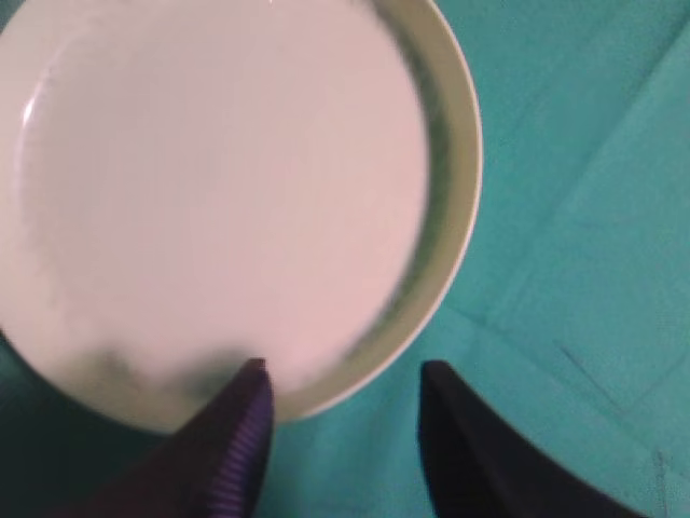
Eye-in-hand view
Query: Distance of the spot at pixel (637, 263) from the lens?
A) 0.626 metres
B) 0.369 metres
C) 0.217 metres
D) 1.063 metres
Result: C) 0.217 metres
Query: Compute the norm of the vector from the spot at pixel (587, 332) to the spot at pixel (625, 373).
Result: 0.021 metres
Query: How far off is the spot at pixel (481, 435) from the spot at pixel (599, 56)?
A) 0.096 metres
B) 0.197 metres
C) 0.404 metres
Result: B) 0.197 metres
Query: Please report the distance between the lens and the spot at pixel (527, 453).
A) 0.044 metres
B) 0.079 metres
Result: B) 0.079 metres
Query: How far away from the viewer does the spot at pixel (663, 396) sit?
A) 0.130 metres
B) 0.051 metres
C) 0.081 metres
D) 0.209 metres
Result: D) 0.209 metres
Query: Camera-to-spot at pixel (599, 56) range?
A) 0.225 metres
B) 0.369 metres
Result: A) 0.225 metres
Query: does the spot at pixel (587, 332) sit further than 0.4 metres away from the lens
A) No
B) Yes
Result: A) No
